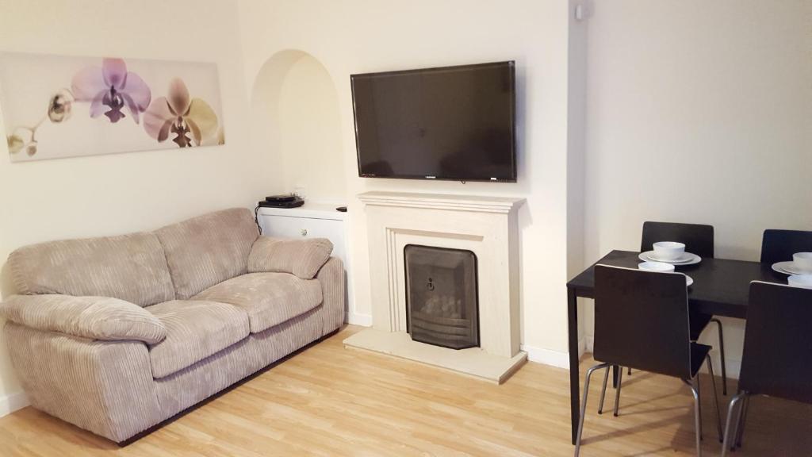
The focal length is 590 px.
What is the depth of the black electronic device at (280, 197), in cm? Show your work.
Edges: (265, 199), (297, 196)
Physical size ≈ 25.2 cm
Size in pixels = √((297 − 265)² + (199 − 196)²) = 32 px
Distance = focal length × physical size / size in pixels = 590 × 25.2 / 32 = 464.6 cm
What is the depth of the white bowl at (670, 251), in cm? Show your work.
Edges: (653, 249), (684, 251)
Physical size ≈ 15.0 cm
Size in pixels = √((684 − 653)² + (251 − 249)²) = 31 px
Distance = focal length × physical size / size in pixels = 590 × 15.0 / 31 = 285.5 cm
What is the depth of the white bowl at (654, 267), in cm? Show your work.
Edges: (637, 265), (674, 268)
Physical size ≈ 16.4 cm
Size in pixels = √((674 − 637)² + (268 − 265)²) = 37 px
Distance = focal length × physical size / size in pixels = 590 × 16.4 / 37 = 261.5 cm
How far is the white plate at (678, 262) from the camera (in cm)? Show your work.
Edges: (638, 257), (702, 260)
Physical size ≈ 30.2 cm
Size in pixels = √((702 − 638)² + (260 − 257)²) = 64 px
Distance = focal length × physical size / size in pixels = 590 × 30.2 / 64 = 278.4 cm
